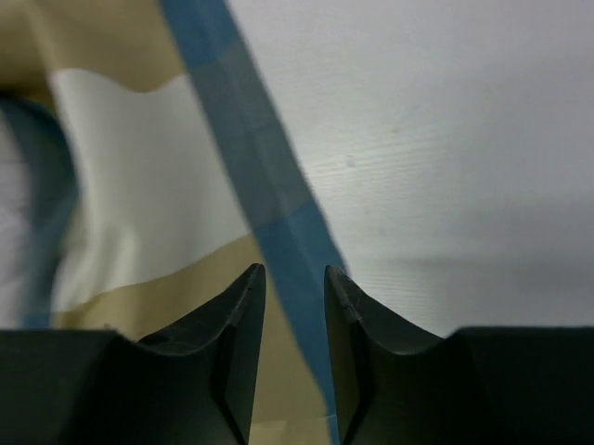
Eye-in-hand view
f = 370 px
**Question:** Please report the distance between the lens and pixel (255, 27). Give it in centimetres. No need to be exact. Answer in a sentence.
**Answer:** The distance from the camera to pixel (255, 27) comes out to 25 cm.

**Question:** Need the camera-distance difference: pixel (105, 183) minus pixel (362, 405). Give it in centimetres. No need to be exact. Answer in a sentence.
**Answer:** Behind pixel (362, 405), at a greater camera distance, sits pixel (105, 183), by 16 cm.

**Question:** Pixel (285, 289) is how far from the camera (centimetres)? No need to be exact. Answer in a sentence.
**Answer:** The scene depth at pixel (285, 289) is 25 cm.

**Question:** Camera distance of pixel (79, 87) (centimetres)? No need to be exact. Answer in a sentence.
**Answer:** Along the camera's viewing axis, pixel (79, 87) is 21 cm out.

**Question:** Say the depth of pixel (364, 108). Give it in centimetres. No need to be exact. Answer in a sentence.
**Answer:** Seen from the camera, pixel (364, 108) lies at a depth of 23 cm.

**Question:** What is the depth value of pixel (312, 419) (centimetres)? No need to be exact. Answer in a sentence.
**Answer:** The distance from the camera to pixel (312, 419) comes out to 25 cm.

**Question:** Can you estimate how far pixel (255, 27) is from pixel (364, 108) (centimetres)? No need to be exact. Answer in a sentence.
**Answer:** The estimated distance from pixel (255, 27) to pixel (364, 108) is 10 cm.

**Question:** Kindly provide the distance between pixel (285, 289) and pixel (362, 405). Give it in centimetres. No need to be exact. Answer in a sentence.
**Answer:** A straight line from pixel (285, 289) to pixel (362, 405) would be 19 cm long.

